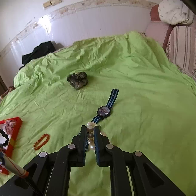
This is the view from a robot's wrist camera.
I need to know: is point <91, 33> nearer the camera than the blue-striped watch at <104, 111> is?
No
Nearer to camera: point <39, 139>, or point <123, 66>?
Point <39, 139>
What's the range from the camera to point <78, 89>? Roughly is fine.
About 40 cm
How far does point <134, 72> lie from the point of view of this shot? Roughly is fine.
About 37 cm
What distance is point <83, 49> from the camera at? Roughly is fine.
About 46 cm
